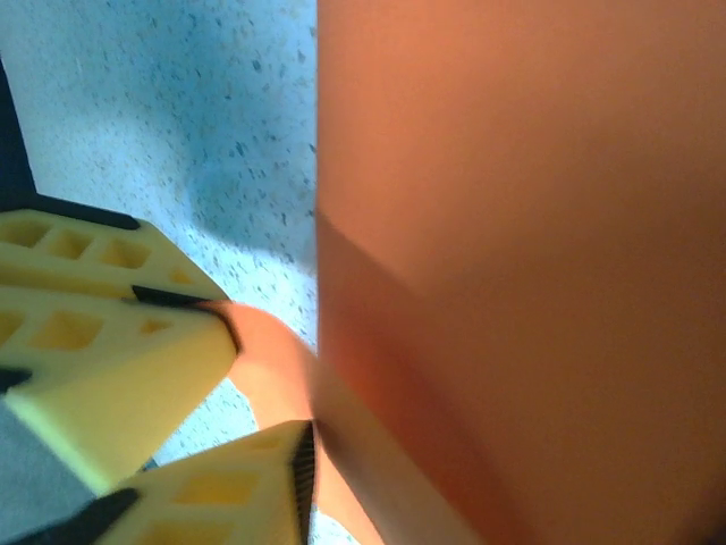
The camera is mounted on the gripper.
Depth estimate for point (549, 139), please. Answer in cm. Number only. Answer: 6.5
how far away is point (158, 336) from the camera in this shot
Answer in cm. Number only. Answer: 8.8
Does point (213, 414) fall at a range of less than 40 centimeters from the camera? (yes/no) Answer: Yes
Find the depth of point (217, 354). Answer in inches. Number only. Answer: 3.8
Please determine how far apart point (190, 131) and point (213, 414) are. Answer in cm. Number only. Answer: 13.6
